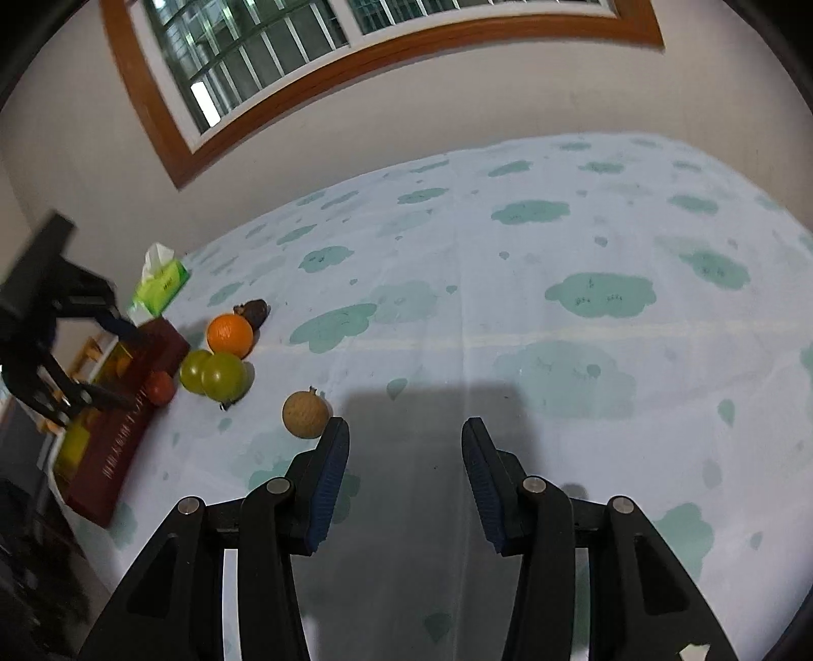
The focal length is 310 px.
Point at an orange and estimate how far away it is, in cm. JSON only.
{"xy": [229, 333], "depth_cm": 21.4}
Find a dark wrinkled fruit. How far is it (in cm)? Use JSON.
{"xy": [255, 310], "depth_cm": 25.3}
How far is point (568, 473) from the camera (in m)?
0.102
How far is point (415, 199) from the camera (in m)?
0.344
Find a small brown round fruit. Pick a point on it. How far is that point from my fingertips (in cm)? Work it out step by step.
Where the fingertips would meet: pixel (406, 431), depth: about 12.9 cm
Small brown round fruit: pixel (306, 414), depth: about 14.6 cm
Ahead = object depth - fingertip depth = 14.6 - 12.9 = 1.7 cm
Right of the fingertips: about -4.9 cm
Down from the fingertips: about -0.3 cm
Total distance = sqrt(ahead^2 + right^2 + down^2) = sqrt(1.7^2 + (-4.9)^2 + (-0.3)^2) = 5.2 cm
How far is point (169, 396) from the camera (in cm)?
23.5
